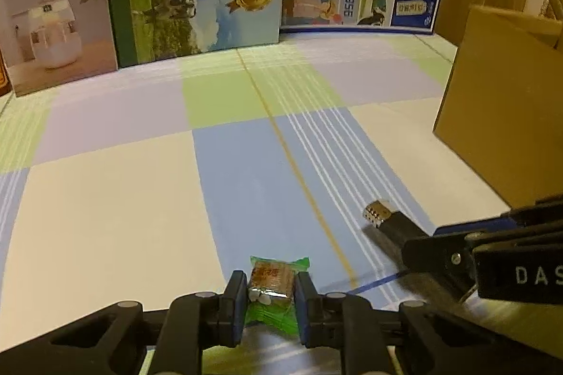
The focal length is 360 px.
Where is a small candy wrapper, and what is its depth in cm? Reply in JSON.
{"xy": [272, 278], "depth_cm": 15.8}
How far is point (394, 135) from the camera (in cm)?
30.7
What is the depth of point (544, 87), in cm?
18.5
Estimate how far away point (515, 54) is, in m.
0.201
